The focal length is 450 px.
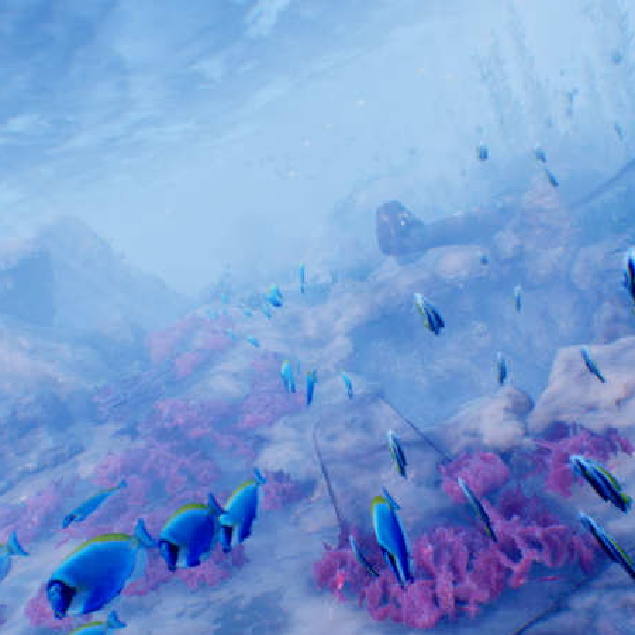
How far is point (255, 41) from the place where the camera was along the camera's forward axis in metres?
25.0

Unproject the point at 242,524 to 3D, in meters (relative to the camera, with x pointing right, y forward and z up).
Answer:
(-0.56, 3.33, -1.58)

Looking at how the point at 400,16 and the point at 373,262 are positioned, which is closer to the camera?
the point at 373,262

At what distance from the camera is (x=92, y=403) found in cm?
1476

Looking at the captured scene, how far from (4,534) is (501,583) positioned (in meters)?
10.3

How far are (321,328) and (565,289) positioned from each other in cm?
905

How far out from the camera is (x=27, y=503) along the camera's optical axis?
11.4m

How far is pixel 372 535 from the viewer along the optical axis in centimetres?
665

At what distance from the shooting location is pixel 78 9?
15062mm

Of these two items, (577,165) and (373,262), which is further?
(373,262)

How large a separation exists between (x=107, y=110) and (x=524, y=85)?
23729 mm

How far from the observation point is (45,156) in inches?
1044

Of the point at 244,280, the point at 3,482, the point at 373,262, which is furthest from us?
the point at 244,280

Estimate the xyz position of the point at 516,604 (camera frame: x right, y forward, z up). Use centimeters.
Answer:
(243, 505, -352)

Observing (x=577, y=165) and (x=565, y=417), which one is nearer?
(x=565, y=417)

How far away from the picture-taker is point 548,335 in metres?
14.7

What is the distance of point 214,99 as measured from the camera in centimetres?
3172

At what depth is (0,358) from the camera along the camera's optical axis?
50.7ft

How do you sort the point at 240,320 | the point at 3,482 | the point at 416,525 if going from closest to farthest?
the point at 416,525 < the point at 3,482 < the point at 240,320

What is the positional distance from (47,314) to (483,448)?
19844mm

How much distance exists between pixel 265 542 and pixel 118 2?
663 inches

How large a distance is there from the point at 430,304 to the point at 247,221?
39431 mm

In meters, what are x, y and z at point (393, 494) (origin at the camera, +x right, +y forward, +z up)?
(1.32, 7.41, -3.06)
